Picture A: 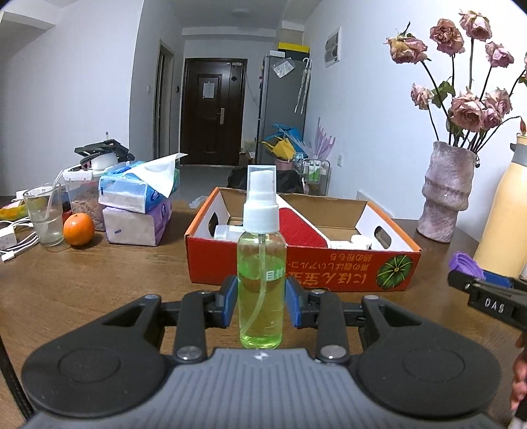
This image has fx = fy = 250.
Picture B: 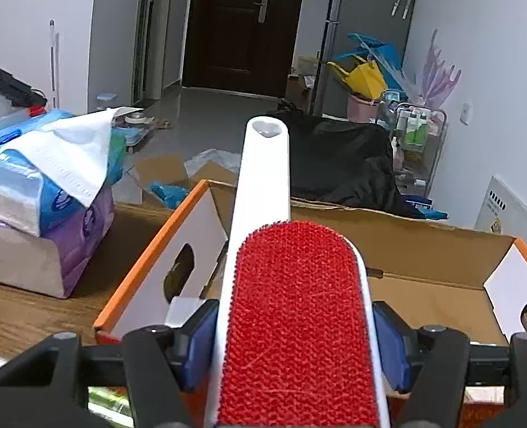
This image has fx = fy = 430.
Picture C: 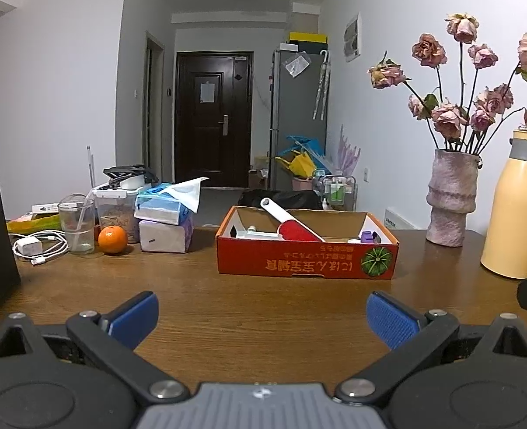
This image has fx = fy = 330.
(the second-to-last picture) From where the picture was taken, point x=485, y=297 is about 16 inches away.
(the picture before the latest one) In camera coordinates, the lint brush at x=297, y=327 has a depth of 5 inches.
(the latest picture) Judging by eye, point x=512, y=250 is 21 inches from the camera.
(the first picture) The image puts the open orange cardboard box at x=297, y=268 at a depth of 12 inches.
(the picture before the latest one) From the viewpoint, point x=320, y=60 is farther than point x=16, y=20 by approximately 25 inches.
